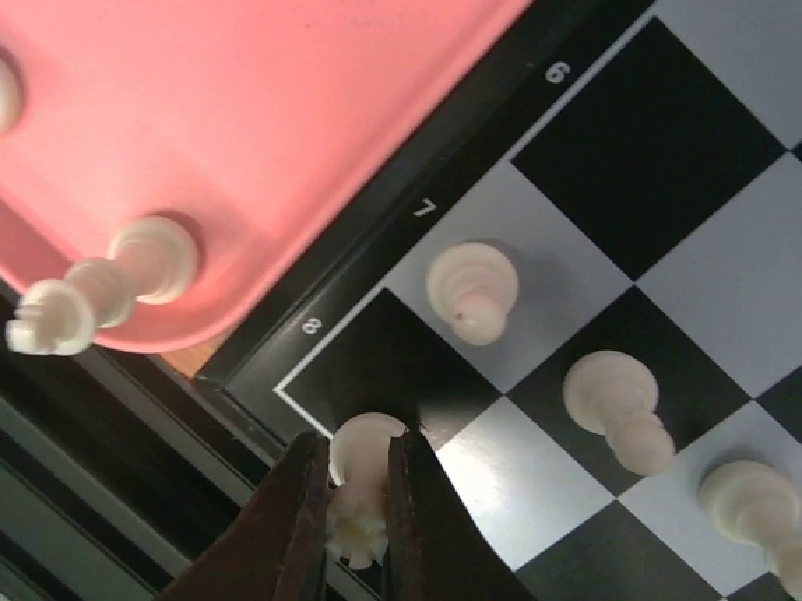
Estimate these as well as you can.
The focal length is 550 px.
what is distance of the cream-white pawn seen at (611, 393) to the camera
Roughly is fine. Reply in plain English. The cream-white pawn seen at (611, 393) is at a depth of 0.09 m.
What width must the gripper clear to close on the cream-white pawn seen at (611, 393)? Roughly is fine. Reply in plain English. Side to side, the width of the cream-white pawn seen at (611, 393) is about 0.02 m.
Find the distance between the pink tray seen at (222, 81) and the camera. Roughly is fine. Reply in plain English. The camera is separated from the pink tray seen at (222, 81) by 0.11 m.
